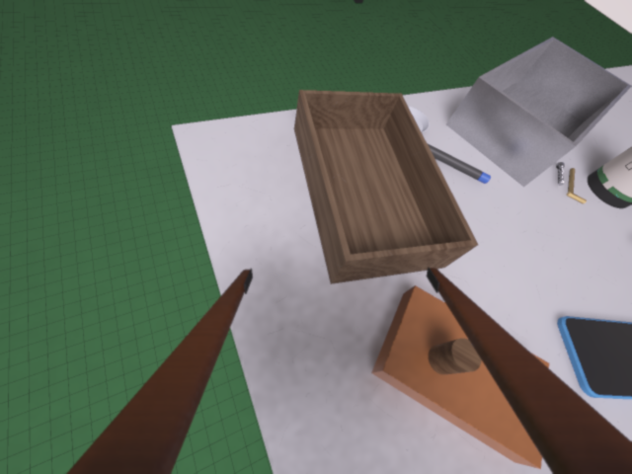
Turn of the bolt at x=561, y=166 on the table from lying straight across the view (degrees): 65
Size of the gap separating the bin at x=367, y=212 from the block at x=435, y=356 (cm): 1.9
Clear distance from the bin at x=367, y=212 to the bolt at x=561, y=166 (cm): 22.0
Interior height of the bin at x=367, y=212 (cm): 4.7
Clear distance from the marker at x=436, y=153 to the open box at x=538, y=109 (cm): 3.9
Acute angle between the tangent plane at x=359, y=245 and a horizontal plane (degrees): 0
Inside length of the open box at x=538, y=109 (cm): 22.6
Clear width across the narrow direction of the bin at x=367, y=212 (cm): 11.3
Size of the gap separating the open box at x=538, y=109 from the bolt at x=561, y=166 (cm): 0.9
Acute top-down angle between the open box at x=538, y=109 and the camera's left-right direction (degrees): 41
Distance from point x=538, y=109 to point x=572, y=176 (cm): 14.4
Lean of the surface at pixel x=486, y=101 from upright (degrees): 0
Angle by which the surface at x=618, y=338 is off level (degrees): 0
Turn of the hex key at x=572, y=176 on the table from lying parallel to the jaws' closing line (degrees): 60
